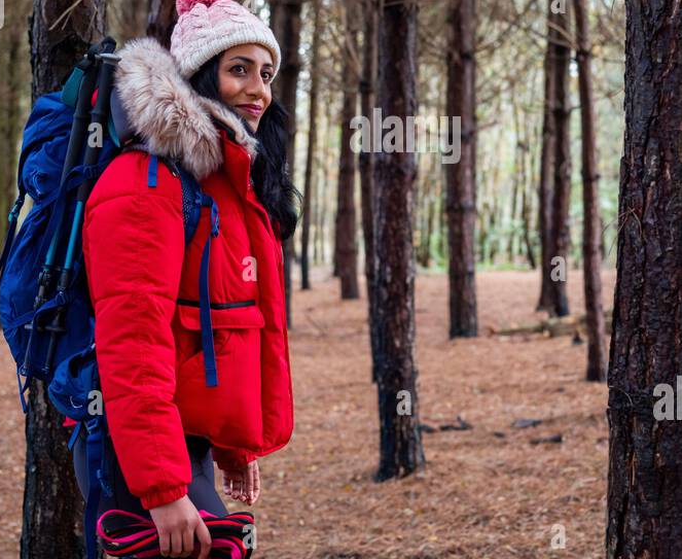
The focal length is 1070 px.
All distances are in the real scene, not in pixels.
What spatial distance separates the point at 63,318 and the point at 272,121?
0.81 meters

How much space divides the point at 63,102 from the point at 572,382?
9.83m

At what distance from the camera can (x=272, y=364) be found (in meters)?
2.95

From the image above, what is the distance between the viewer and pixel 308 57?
2040cm

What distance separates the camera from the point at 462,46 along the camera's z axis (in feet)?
48.3

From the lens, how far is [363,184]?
19.6 metres

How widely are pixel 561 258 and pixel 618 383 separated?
11709 millimetres

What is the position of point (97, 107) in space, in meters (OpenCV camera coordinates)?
(-0.64, -0.45, 2.82)

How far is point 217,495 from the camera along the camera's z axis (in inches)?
112

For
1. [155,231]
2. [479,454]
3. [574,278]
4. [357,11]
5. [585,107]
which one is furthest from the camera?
[574,278]

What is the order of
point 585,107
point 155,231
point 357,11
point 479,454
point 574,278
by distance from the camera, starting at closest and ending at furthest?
point 155,231 → point 479,454 → point 585,107 → point 357,11 → point 574,278

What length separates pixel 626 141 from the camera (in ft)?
9.58

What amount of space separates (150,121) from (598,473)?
614cm

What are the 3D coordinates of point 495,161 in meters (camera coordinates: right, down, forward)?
(5.83, -4.47, 40.11)

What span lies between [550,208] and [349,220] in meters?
5.93

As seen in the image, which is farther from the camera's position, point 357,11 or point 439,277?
point 439,277

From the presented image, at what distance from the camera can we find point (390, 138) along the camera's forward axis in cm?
778

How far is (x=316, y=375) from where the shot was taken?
1353cm

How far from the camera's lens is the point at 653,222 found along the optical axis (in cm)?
283

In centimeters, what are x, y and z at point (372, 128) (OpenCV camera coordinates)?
(25, -118, 828)

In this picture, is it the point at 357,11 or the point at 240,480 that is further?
the point at 357,11

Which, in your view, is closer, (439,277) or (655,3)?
(655,3)

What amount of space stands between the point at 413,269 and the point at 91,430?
585 cm
